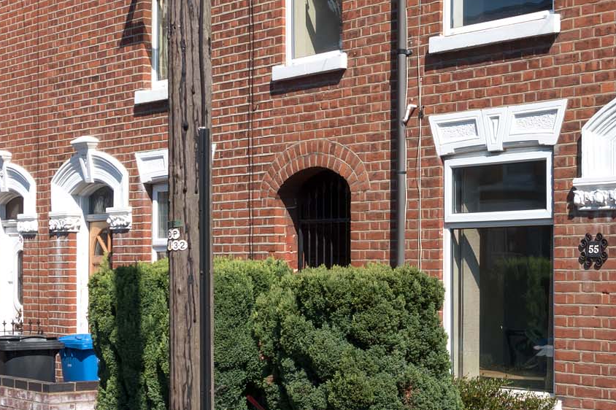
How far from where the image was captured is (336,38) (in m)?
11.5

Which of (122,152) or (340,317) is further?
(122,152)

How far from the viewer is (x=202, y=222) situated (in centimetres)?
621

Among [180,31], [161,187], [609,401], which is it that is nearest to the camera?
[180,31]

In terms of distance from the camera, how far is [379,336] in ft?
23.4

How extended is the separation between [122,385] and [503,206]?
10.7ft

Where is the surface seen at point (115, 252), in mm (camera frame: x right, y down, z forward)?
(-2197, 545, 13964)

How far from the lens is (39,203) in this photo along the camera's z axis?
15307 millimetres

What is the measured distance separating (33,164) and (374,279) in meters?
9.09

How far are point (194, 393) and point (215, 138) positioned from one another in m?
6.56

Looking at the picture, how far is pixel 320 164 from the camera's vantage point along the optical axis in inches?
438

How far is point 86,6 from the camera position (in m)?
14.6

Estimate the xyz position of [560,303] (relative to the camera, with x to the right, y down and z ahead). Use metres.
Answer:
(1.88, 0.74, 9.00)

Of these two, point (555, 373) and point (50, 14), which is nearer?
point (555, 373)

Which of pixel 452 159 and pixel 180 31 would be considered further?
pixel 452 159

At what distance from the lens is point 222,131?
12.4 meters

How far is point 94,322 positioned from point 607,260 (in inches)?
153

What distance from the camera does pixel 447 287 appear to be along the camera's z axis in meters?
10.0

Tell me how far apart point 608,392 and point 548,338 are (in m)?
0.80

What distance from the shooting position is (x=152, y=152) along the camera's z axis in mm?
13287

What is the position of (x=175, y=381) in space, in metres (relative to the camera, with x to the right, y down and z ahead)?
(-0.68, 0.91, 6.28)

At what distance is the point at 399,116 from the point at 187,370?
4.57m

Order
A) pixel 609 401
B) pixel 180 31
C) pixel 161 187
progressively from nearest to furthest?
pixel 180 31 → pixel 609 401 → pixel 161 187
